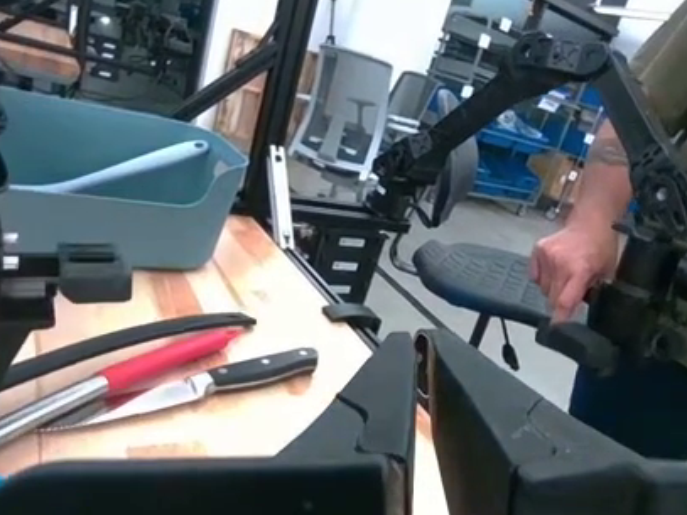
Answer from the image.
What's the distance from my viewpoint to the spot at <321, 249>? Answer in metres. -> It's 0.873 metres away.
Identify whichever of the spot at <357, 353> and the spot at <341, 65> lies farther from the camera. -> The spot at <341, 65> is the farther one.
I want to know how far the spot at <223, 250> is from the camera. Answer in metres. -> 0.653 metres.
